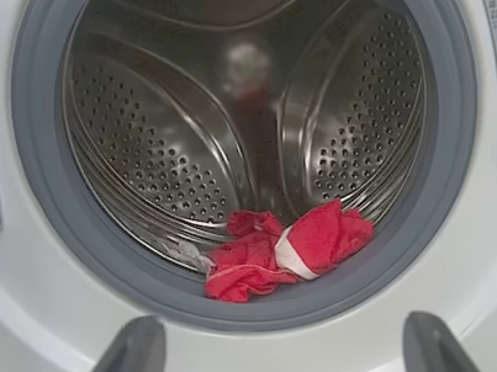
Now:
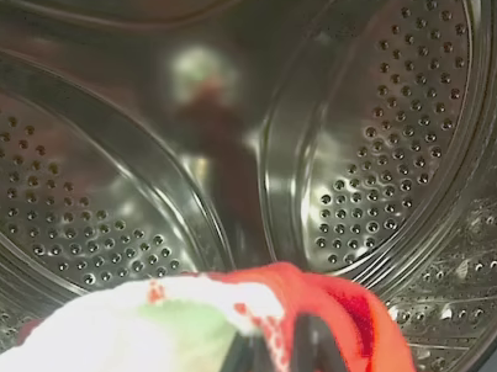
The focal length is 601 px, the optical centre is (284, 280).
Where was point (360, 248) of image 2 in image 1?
[345, 189]
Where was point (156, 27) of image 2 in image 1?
[218, 29]
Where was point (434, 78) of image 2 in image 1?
[397, 71]
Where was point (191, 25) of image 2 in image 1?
[241, 29]
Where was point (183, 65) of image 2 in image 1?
[234, 55]
